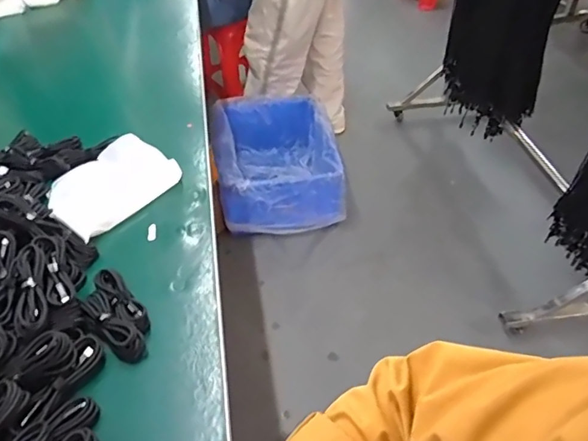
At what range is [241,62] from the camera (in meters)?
2.06

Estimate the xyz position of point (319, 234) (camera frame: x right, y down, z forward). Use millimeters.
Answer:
(90, 48, 1669)

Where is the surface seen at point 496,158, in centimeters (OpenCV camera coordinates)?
(79.1, -24.2, 187.3)

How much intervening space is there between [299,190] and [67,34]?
84.2cm

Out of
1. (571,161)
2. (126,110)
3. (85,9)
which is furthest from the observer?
(571,161)

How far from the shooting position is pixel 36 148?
2.465 feet

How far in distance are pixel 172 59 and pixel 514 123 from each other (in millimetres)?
1224

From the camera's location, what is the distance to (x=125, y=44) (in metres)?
1.48

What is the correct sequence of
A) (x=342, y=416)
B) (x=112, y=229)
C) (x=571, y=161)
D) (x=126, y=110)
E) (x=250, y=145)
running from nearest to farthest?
(x=342, y=416)
(x=112, y=229)
(x=126, y=110)
(x=250, y=145)
(x=571, y=161)

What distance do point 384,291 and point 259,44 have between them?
0.99m

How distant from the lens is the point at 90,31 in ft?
4.55

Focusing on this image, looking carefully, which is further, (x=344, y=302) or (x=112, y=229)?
(x=344, y=302)

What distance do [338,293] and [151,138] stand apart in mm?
881

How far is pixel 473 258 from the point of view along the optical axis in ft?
5.17

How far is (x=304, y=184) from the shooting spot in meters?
1.56

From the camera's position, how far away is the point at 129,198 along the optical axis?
0.68 metres

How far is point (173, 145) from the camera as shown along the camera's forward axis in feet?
5.81

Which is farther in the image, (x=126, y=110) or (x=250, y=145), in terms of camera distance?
(x=250, y=145)

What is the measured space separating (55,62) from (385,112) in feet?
4.48

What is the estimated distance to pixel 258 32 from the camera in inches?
66.58

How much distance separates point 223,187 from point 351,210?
0.49 meters

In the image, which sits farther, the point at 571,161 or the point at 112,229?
the point at 571,161

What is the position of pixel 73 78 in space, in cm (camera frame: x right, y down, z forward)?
(-68.5, -44.3, 143.0)
